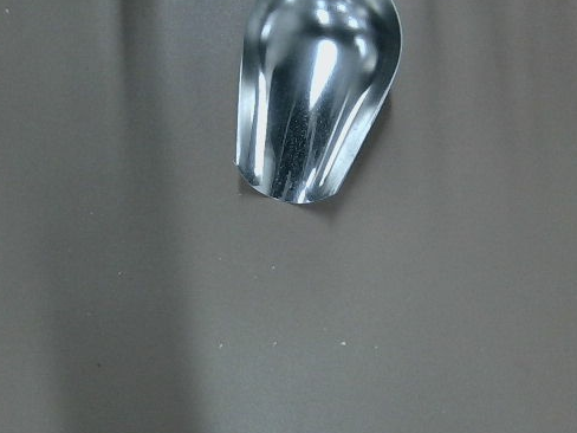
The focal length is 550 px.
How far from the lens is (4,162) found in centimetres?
36.0

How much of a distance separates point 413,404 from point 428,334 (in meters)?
0.048

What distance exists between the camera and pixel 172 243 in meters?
0.364

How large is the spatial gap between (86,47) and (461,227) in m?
0.280

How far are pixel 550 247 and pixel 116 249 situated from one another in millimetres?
294

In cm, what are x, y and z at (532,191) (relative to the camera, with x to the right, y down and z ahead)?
(16.8, -1.7, 37.7)

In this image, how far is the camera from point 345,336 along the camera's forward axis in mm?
367

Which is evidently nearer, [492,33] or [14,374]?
[14,374]

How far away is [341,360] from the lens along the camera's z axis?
366 millimetres

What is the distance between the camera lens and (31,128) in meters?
0.362

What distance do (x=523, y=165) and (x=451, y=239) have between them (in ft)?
0.237

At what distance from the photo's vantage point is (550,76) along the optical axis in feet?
1.248

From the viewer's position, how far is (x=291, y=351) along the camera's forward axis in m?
0.365

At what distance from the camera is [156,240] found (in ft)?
1.192

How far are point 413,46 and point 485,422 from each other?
26.1 cm

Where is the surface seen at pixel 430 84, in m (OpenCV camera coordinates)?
(0.098, -0.090, 0.376)

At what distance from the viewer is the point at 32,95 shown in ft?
1.190

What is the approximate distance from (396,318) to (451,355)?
0.147 ft

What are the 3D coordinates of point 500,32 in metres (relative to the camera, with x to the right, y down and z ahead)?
(0.147, -0.127, 0.380)
